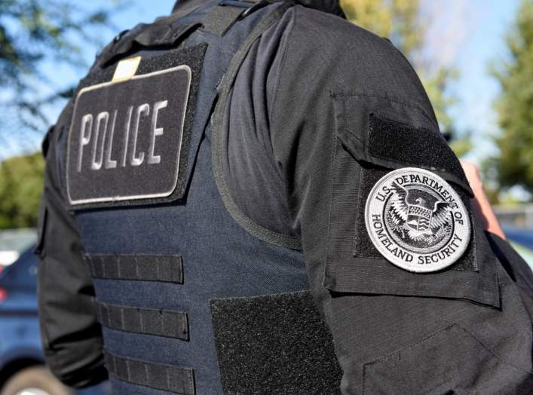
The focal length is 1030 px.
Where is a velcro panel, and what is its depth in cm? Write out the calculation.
Location: (274, 345)
Edges: (212, 323), (341, 372)
Size in the image = √((341 − 212)² + (372 − 323)²) = 138 px
Physical size ≈ 12.5 cm
Depth = focal length × physical size / size in the image = 1030 × 12.5 / 138 = 93.3 cm
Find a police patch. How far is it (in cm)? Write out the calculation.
Location: (128, 139)
Edges: (75, 206), (184, 65)
Size in the image = √((184 − 75)² + (206 − 65)²) = 178 px
Physical size ≈ 18.2 cm
Depth = focal length × physical size / size in the image = 1030 × 18.2 / 178 = 105.3 cm
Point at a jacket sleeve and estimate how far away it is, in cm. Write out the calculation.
Location: (65, 286)
Edges: (50, 130), (79, 386)
Size in the image = √((79 − 50)² + (386 − 130)²) = 258 px
Physical size ≈ 30.7 cm
Depth = focal length × physical size / size in the image = 1030 × 30.7 / 258 = 122.6 cm
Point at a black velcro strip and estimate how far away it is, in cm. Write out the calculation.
Location: (411, 146)
Edges: (369, 130), (462, 168)
Size in the image = √((462 − 369)² + (168 − 130)²) = 100 px
Physical size ≈ 8.5 cm
Depth = focal length × physical size / size in the image = 1030 × 8.5 / 100 = 87.5 cm
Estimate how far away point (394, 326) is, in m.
0.823
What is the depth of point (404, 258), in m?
0.831
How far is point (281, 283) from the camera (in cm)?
92.1
